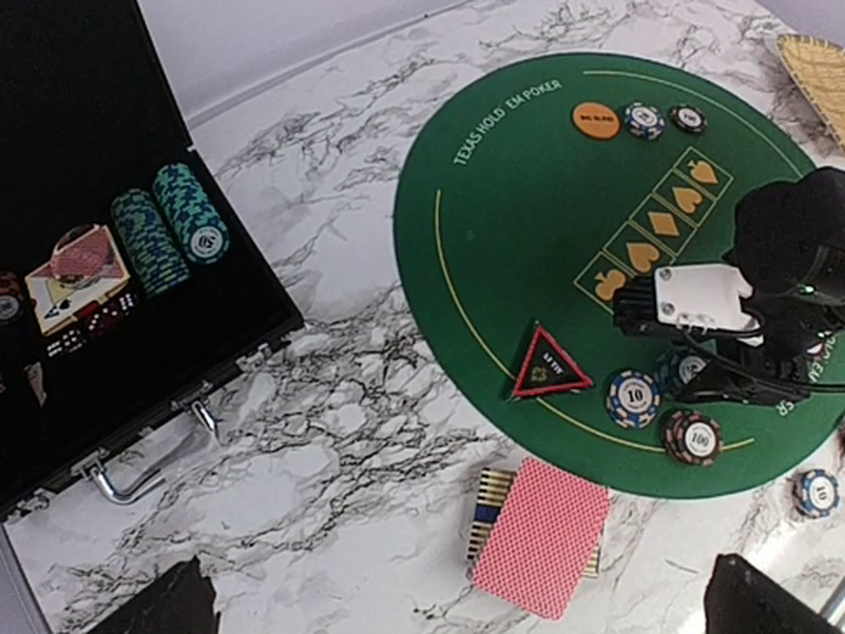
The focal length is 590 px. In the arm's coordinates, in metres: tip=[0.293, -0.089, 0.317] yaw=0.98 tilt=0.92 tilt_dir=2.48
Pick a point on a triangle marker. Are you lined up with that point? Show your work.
Triangle marker: at (549, 371)
Going straight down, the gripper lands at: (422, 586)
Offset right in the image ≈ 0.094 m
Offset up in the image ≈ 0.154 m
Image right, in the arm's axes = (cos(yaw), sin(yaw)) = (cos(0.98), sin(0.98)) = (0.557, 0.830)
Image up, in the arm's axes = (-sin(yaw), cos(yaw)) = (-0.830, 0.557)
Move = offset right × image right + offset up × image up = 0.094 × (0.557, 0.830) + 0.154 × (-0.830, 0.557) = (-0.075, 0.164) m
New position = tip + move = (0.293, -0.089) + (-0.075, 0.164) = (0.218, 0.075) m
Length of the move = √((-0.075)² + 0.164²) = 0.180 m
Lined up (within 0.02 m)? 0.180 ≥ 0.02, so no
